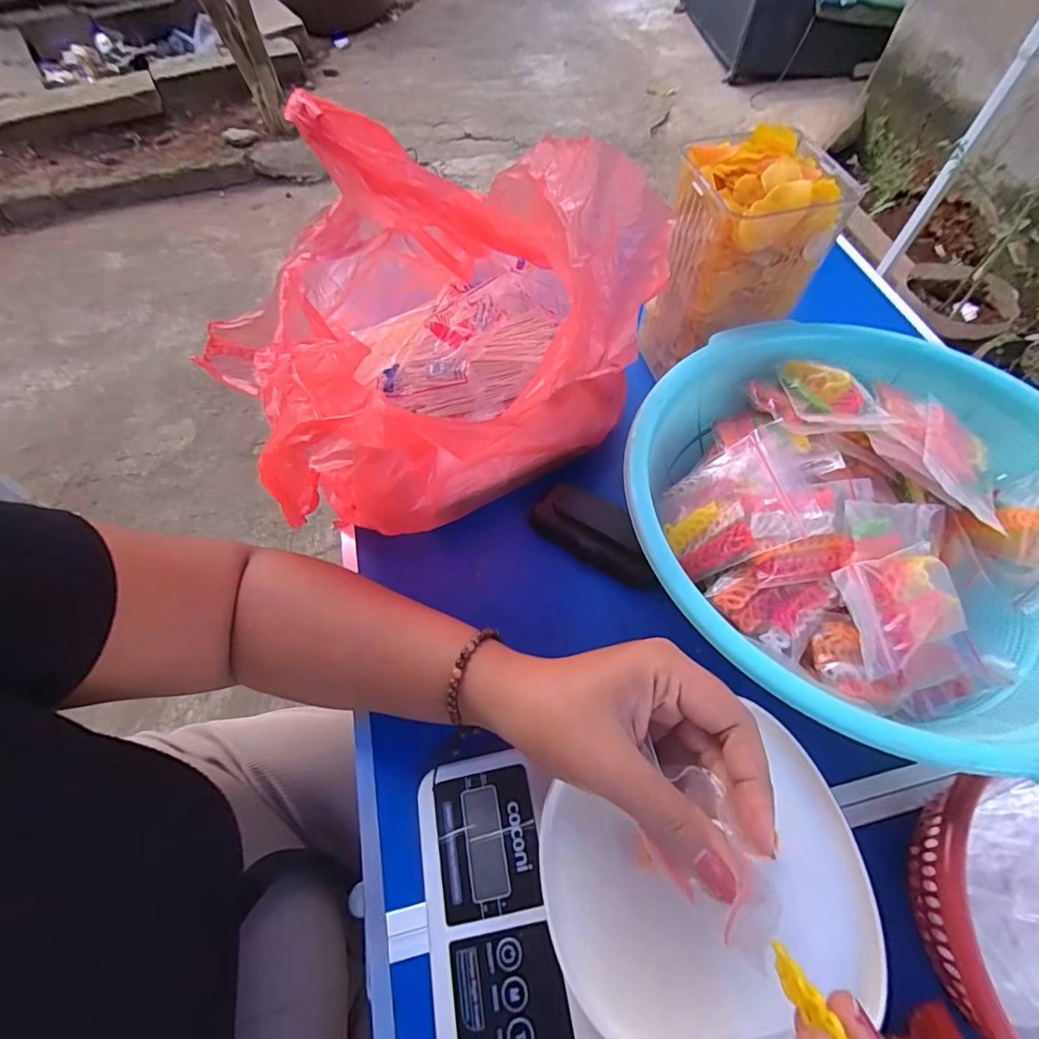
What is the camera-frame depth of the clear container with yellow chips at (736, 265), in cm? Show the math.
Edge pixels: (799, 131), (652, 374)
Real size across the line of sight ≈ 23.8 cm
Apparent size = √((799 − 652)² + (374 − 131)²) = 284 px
Focal length ≈ 500 px
Depth = focal length × real size / apparent size = 500 × 23.8 / 284 = 41.9 cm
